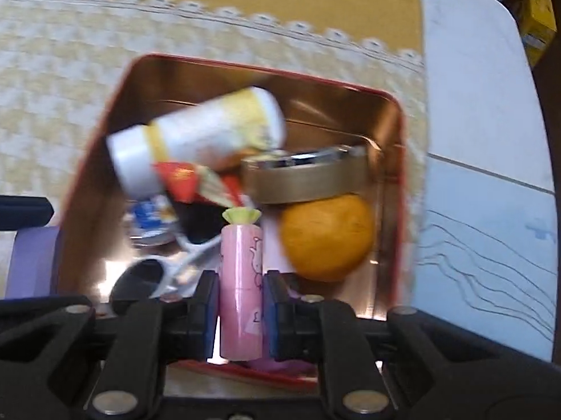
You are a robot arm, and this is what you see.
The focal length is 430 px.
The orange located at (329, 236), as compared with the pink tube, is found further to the right in the image.
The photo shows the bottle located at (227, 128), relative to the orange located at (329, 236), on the left.
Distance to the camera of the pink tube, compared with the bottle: closer.
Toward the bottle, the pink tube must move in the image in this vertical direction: up.
